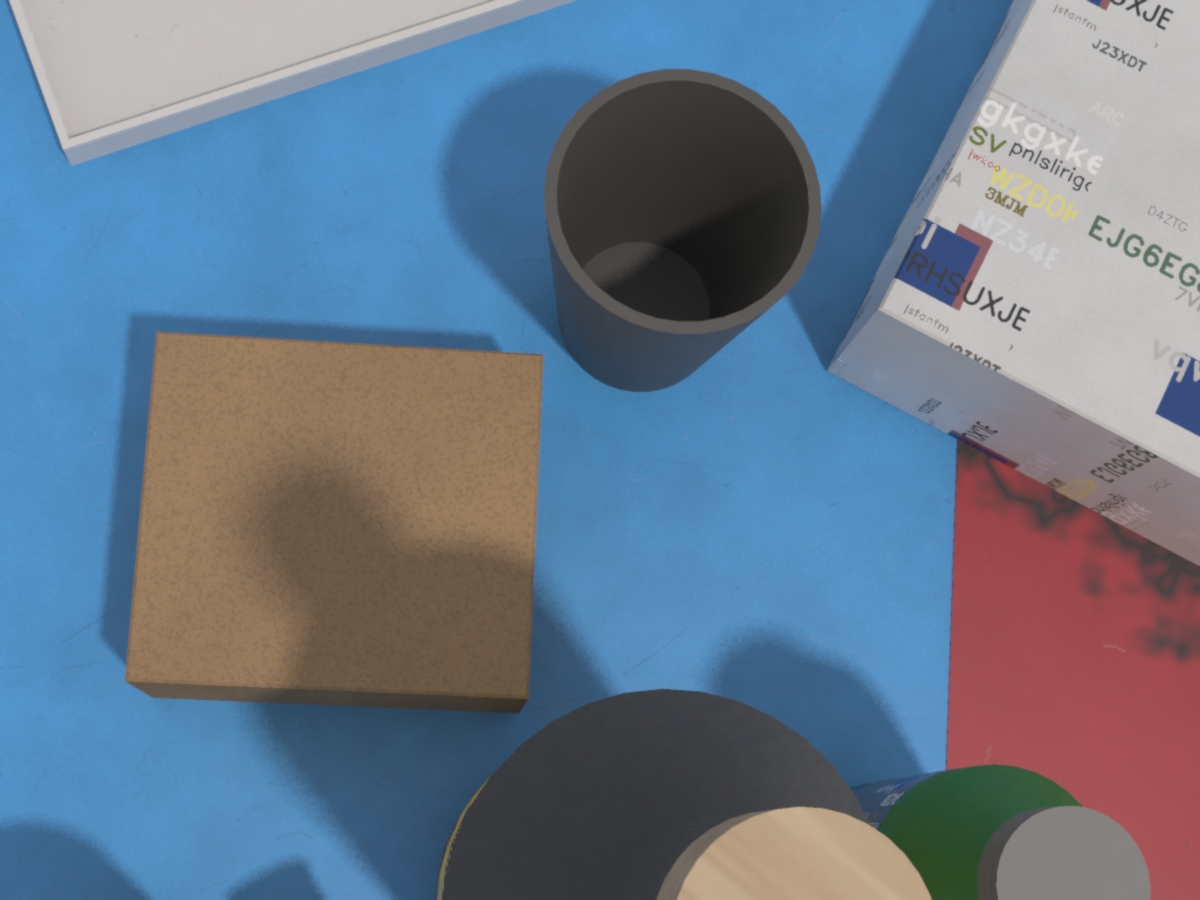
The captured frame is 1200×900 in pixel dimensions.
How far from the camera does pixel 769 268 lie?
0.469m

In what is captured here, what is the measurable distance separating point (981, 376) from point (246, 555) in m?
0.191

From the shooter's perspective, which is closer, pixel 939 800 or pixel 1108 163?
pixel 939 800

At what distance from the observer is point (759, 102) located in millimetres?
446

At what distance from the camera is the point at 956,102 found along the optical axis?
55.4 centimetres

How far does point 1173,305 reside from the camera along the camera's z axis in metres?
0.478

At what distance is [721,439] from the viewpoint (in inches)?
20.69

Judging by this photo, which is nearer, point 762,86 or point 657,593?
point 657,593

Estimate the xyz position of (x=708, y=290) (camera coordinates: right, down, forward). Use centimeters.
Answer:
(3.1, -4.5, 52.9)

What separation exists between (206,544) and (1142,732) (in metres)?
0.260

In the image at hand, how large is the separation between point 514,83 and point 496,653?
17.8 centimetres

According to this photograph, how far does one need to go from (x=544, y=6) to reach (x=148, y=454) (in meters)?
0.183

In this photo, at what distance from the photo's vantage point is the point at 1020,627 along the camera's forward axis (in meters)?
0.521

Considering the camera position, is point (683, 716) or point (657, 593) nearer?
point (683, 716)

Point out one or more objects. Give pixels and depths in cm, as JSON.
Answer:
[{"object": "box", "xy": [337, 524], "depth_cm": 46.0}]

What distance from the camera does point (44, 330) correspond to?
1.687 feet

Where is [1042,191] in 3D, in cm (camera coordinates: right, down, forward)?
(11.4, -6.7, 48.2)

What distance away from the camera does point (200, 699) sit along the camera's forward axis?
49.5cm
